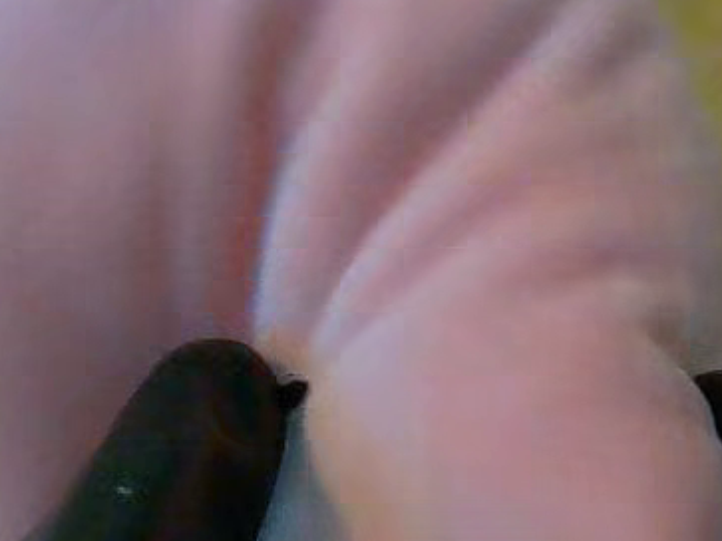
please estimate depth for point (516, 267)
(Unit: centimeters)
9.0
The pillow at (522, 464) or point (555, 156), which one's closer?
pillow at (522, 464)
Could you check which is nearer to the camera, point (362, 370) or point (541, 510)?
point (541, 510)
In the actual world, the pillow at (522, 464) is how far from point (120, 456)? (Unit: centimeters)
3.6
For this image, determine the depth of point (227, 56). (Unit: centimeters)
10.9
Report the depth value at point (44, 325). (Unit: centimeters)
9.6
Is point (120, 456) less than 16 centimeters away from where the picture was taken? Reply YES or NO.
YES
